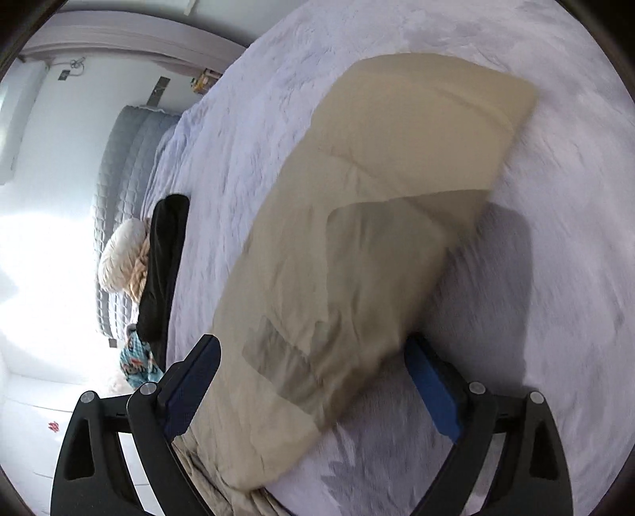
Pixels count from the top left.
(1) How far apart, point to point, are the point at (291, 101) and the point at (170, 297)? (Unit: inches)
Solution: 21.2
(2) Could you estimate how far the point at (425, 354) is from the camera? (Unit: inches)
Solution: 3.3
(3) I'm wondering how far the point at (425, 354) is from the point at (439, 460). (Unit: inches)
Solution: 2.4
